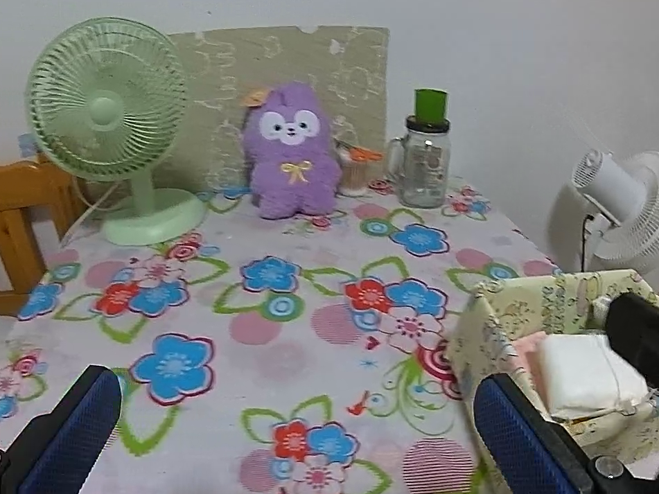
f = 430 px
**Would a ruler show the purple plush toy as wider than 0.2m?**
no

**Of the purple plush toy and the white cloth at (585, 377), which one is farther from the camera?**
The purple plush toy is more distant.

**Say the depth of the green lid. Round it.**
Roughly 0.60m from the viewpoint.

